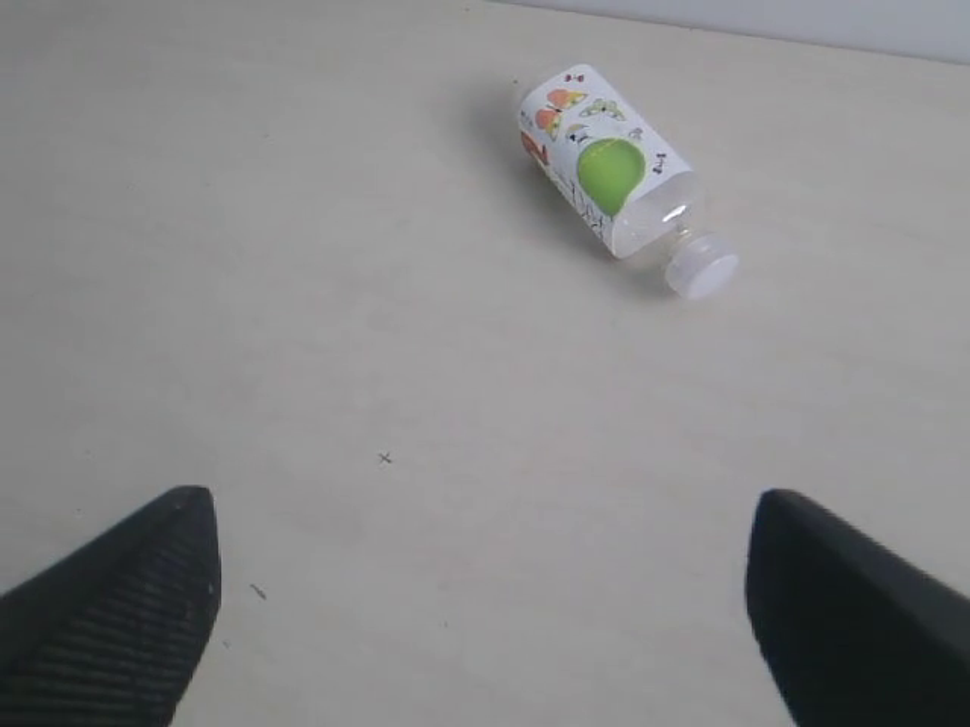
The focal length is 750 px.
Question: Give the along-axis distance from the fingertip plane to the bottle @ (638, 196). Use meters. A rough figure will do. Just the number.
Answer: 0.35

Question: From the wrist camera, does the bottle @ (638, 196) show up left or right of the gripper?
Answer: right

